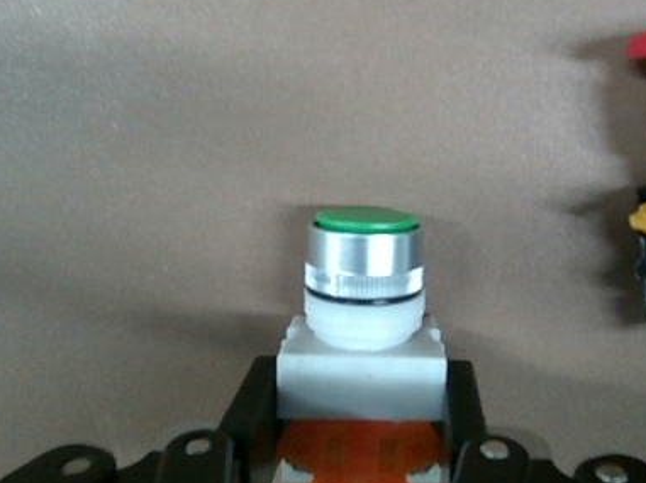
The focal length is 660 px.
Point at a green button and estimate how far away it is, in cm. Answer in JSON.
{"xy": [339, 219], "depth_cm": 14.1}
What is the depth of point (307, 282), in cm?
14.4
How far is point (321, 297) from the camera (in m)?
0.140
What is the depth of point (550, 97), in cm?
16.6
